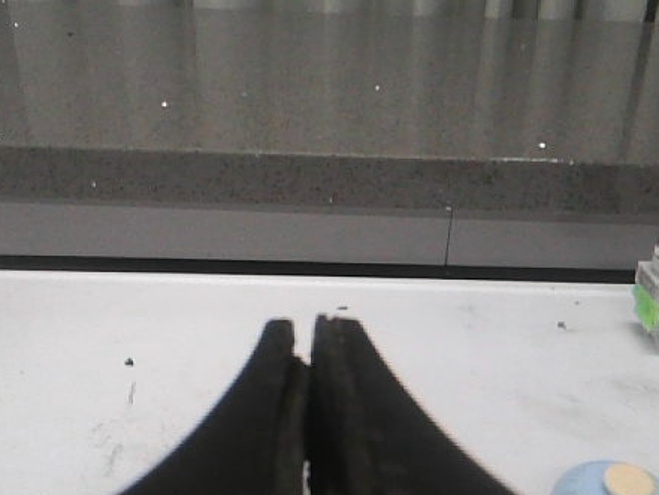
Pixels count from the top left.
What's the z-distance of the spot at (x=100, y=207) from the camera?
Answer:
Its depth is about 50.3 cm.
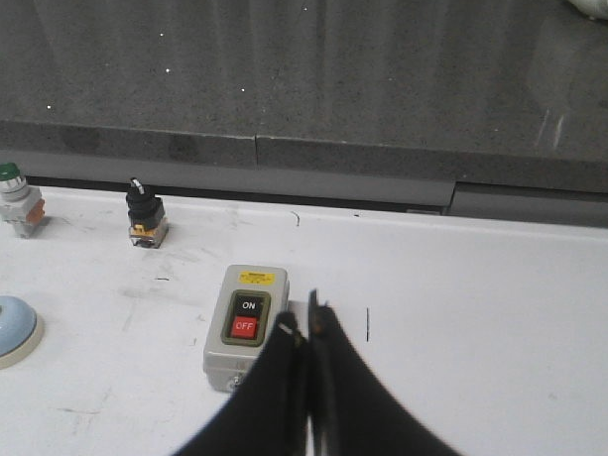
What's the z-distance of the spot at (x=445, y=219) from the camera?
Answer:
Its depth is about 55.2 cm.
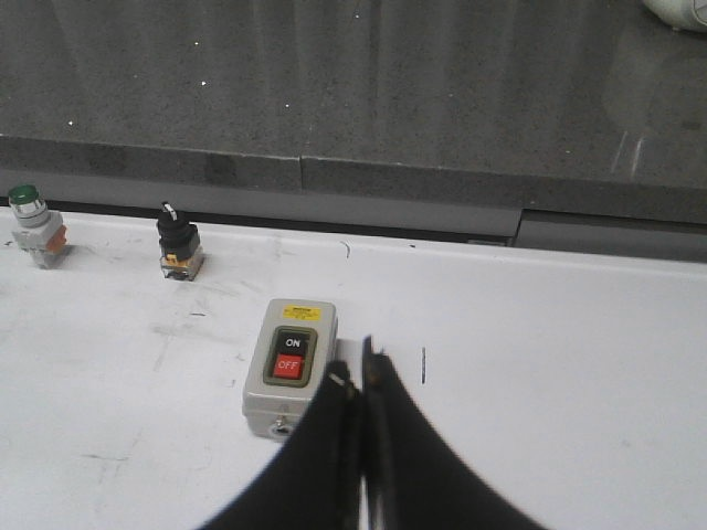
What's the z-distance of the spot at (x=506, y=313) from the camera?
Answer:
Its depth is about 48.9 cm.
